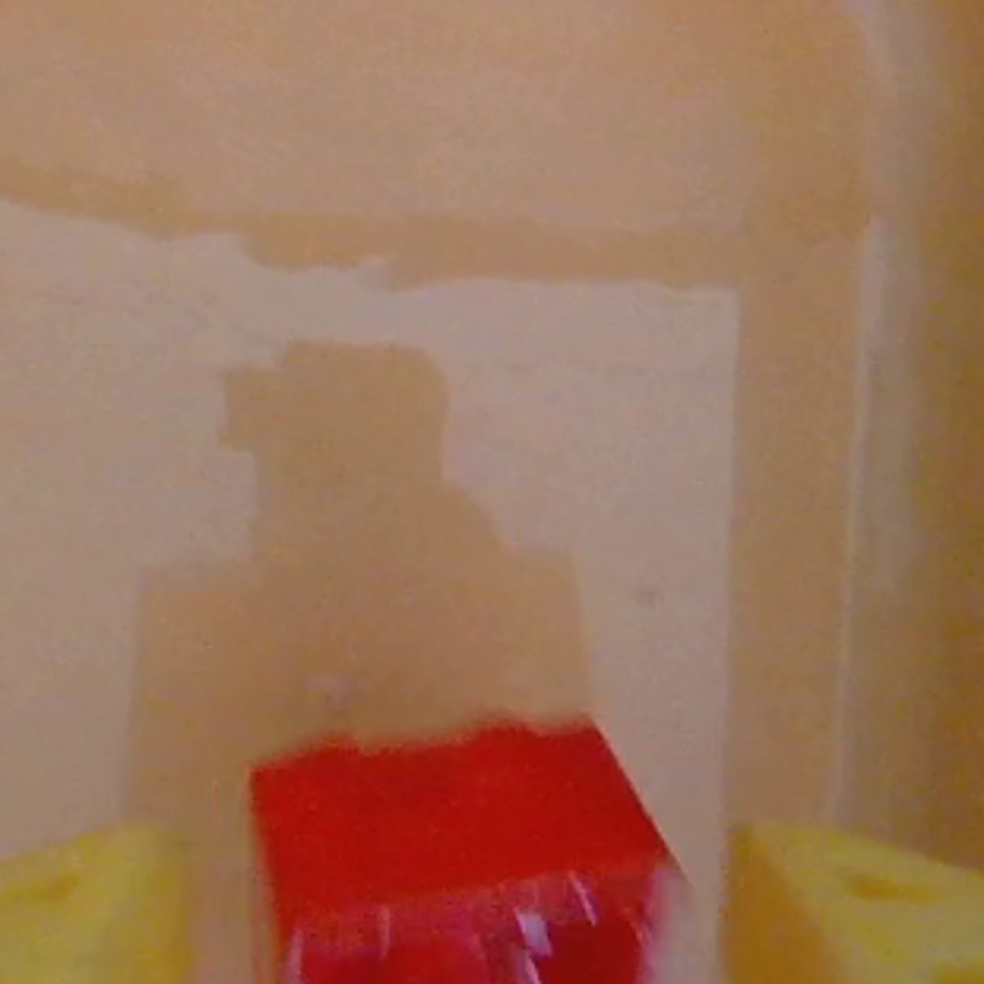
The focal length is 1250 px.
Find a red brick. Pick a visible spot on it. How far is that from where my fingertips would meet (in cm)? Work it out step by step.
Where the fingertips would meet: at (457, 888), depth ≈ 9.3 cm
Red brick: at (460, 906), depth ≈ 10.3 cm
Forward = object depth - fingertip depth = 10.3 - 9.3 = 1.0 cm
Right of the fingertips ≈ 0.0 cm
Down from the fingertips ≈ 0.5 cm
Total distance = √(forward² + right² + down²) = √(1.0² + 0.0² + 0.5²) = 1.1 cm
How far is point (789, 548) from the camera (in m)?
0.158
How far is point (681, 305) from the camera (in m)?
0.156
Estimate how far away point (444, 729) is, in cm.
15.2
